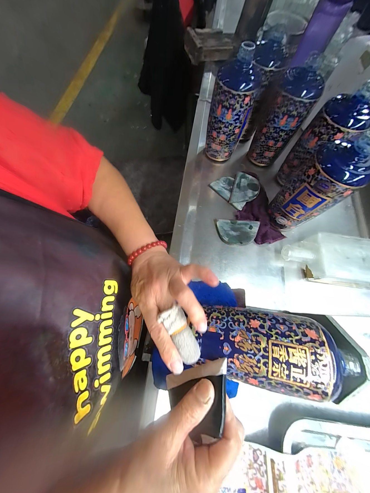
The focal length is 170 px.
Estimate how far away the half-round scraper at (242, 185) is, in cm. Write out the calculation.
Opposite edges: (242, 172), (242, 202)
Real span ~ 7.0 cm
Span in the image = 202 - 172 = 30 px
Depth = focal length * real span / span in the image = 170 * 7.0 / 30 = 39.7 cm
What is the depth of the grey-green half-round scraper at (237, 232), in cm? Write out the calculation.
Opposite edges: (215, 224), (259, 227)
Real span ~ 9.5 cm
Span in the image = sqrt((259 - 215)**2 + (227 - 224)**2) = 44 px
Depth = focal length * real span / span in the image = 170 * 9.5 / 44 = 36.7 cm
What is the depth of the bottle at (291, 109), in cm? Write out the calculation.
Opposite edges: (320, 55), (247, 158)
Real span ~ 27.6 cm
Span in the image = sqrt((320 - 247)**2 + (158 - 55)**2) = 126 px
Depth = focal length * real span / span in the image = 170 * 27.6 / 126 = 37.2 cm
